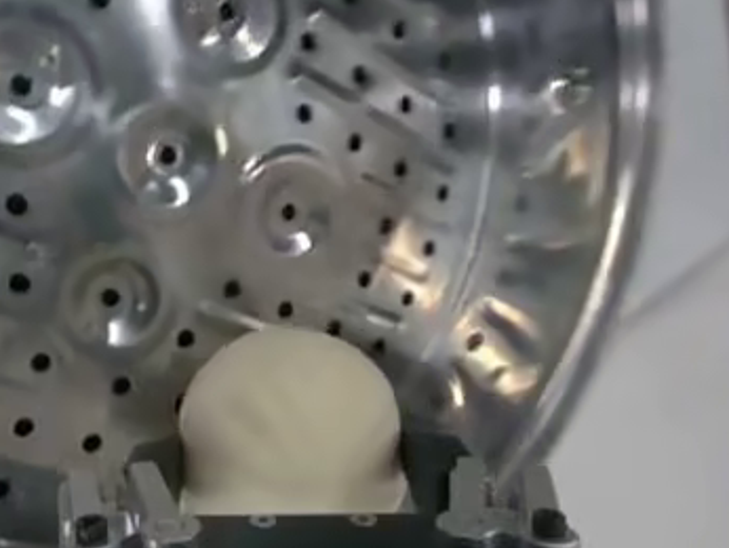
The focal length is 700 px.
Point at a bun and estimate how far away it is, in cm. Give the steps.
Pixel: (287, 422)
Endpoints: (180, 421), (399, 421)
Size in pixels = 399 - 180 = 219 px
Physical size ~ 7.2 cm
Distance from the camera = focal length * physical size / size in pixels = 700 * 7.2 / 219 = 23.0 cm
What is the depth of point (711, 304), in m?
0.568
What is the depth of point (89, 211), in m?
0.222
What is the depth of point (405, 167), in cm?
27.4
